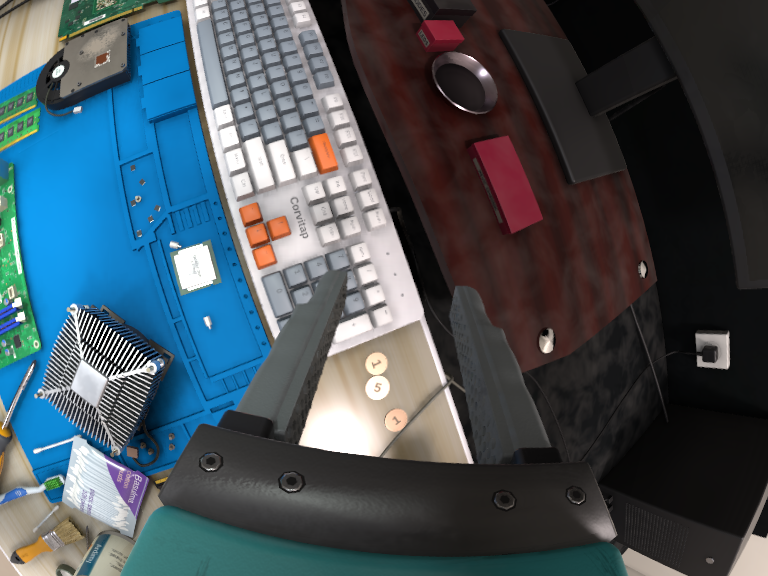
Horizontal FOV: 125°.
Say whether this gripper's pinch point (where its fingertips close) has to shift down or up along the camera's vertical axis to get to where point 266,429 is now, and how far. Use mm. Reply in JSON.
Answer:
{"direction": "down", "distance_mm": 28}

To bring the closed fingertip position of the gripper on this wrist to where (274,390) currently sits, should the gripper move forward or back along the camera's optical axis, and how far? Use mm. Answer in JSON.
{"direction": "back", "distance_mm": 83}

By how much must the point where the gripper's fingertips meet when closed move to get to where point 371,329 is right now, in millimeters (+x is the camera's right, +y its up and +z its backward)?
(-18, -31, -121)

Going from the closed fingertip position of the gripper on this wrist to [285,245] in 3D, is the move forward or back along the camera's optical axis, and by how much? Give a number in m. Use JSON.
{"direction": "forward", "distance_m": 0.111}

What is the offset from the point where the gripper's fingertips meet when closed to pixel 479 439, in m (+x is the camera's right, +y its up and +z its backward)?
(0.020, -0.040, 0.076)

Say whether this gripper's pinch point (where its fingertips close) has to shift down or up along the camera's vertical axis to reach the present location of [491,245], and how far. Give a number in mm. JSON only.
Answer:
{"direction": "up", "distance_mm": 40}

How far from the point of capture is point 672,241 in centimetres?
57.2

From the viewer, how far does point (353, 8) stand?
0.261 meters

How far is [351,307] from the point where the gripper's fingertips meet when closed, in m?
0.121

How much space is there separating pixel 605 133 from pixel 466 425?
1.420 feet

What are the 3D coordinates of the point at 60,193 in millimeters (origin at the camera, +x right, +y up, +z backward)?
(-298, 87, -217)

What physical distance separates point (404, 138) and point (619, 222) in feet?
0.983

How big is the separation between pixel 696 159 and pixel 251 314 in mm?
785

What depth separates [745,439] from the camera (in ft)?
1.291

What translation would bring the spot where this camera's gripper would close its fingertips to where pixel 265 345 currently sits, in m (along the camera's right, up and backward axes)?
(-0.107, -0.045, -0.111)

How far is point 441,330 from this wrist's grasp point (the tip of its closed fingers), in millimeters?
286

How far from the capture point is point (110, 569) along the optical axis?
163 millimetres

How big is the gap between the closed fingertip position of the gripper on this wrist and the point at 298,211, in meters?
0.153

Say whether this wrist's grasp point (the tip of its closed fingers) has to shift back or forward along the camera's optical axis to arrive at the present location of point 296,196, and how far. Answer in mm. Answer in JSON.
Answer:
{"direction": "forward", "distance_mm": 113}

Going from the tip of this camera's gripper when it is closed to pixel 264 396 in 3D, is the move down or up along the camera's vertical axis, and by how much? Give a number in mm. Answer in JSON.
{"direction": "down", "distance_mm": 25}
